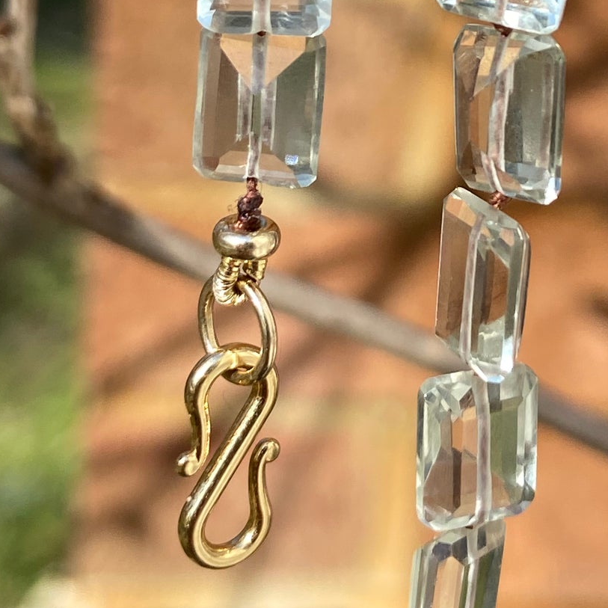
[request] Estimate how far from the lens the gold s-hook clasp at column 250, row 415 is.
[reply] About 16.1 centimeters
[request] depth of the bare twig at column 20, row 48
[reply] About 19.3 centimeters
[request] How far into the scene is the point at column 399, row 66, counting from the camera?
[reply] About 25.4 centimeters
